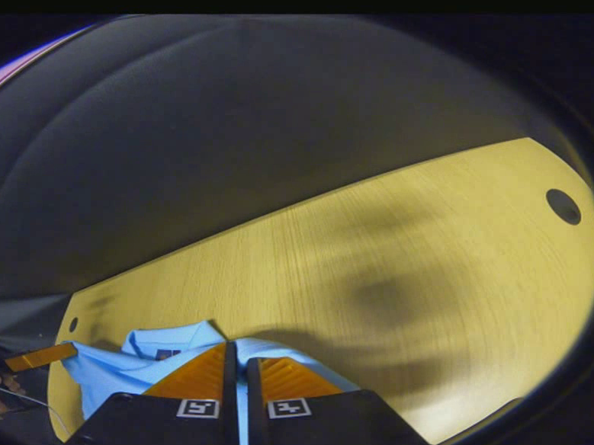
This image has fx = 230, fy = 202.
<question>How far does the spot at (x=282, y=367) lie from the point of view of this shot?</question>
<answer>Looks like 10 cm.</answer>
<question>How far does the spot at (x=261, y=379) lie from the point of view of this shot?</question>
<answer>Looks like 8 cm.</answer>
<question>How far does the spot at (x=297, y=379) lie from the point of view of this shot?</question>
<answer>Looks like 9 cm.</answer>
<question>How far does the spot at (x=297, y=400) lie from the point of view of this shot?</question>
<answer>Looks like 6 cm.</answer>
